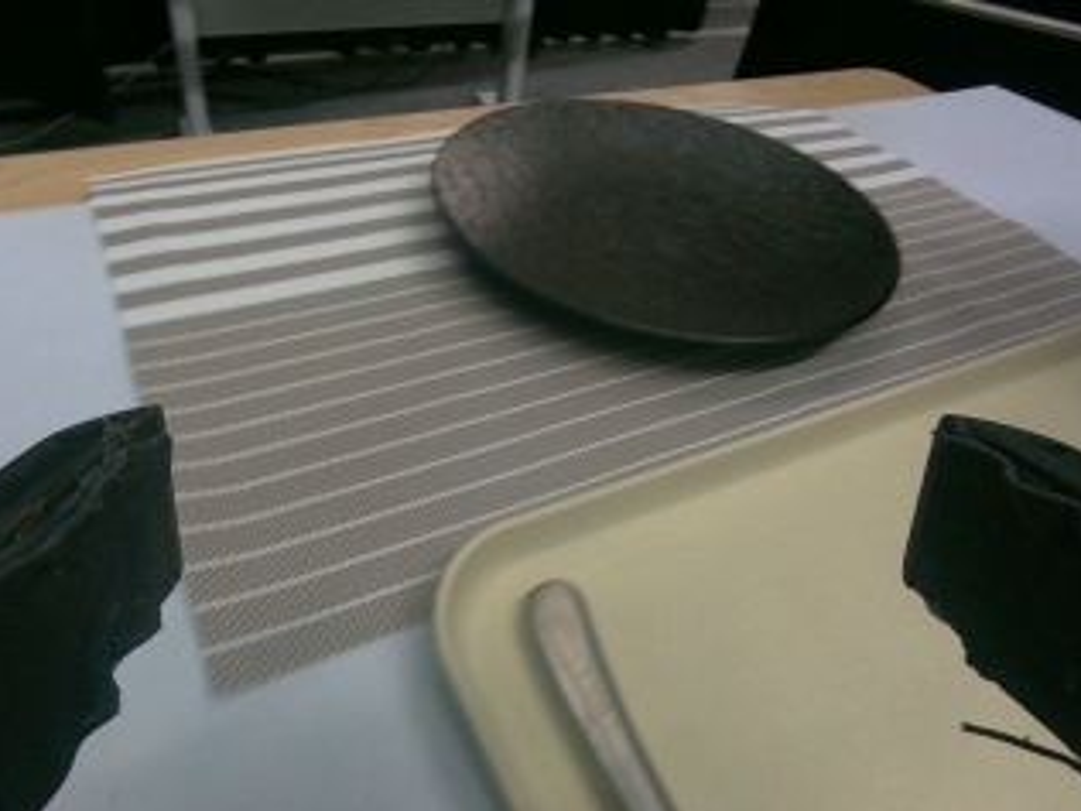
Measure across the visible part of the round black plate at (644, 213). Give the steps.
Actual size ≈ 20.3 cm
Opposite edges: (432, 175), (898, 269)
Size in pixels = √((898 - 432)² + (269 - 175)²) = 475 px
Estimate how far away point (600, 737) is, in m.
0.174
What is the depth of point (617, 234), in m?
0.336
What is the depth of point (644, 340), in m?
0.294
